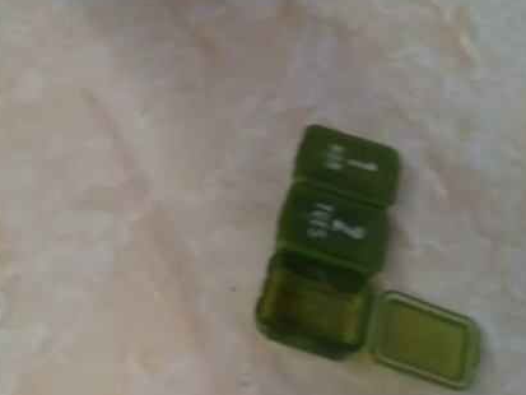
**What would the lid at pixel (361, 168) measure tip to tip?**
About 1.6 inches.

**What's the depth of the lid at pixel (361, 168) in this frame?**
About 9.8 inches.

